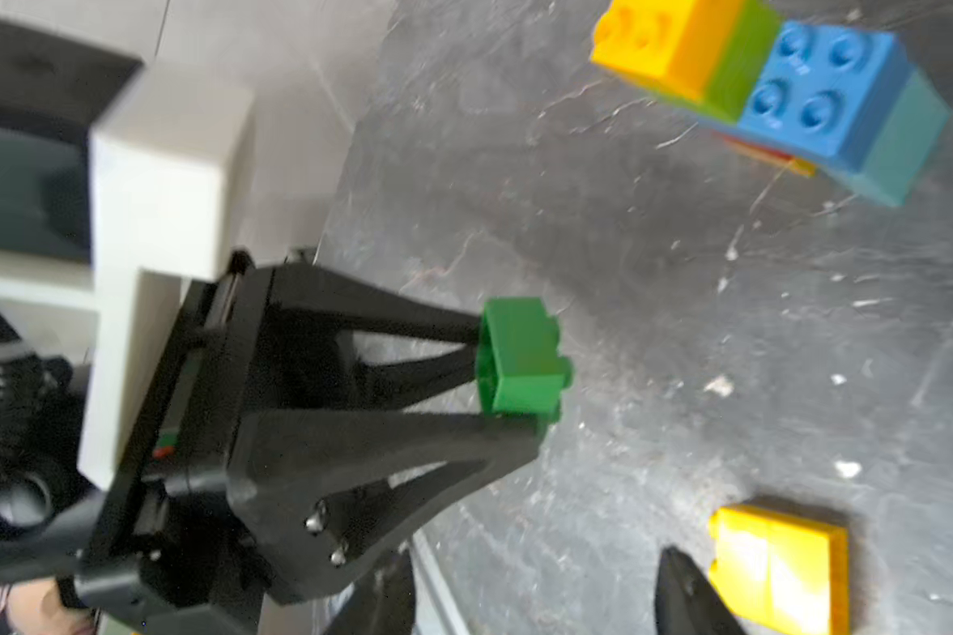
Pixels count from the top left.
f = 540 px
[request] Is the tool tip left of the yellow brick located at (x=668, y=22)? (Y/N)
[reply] Y
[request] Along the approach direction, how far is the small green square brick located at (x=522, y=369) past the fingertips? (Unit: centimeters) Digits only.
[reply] 6.8
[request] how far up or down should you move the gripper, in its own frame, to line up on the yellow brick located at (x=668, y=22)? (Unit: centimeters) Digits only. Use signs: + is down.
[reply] -7.7
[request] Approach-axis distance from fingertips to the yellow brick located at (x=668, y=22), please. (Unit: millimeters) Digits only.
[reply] 96
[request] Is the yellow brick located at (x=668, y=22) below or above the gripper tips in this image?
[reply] above
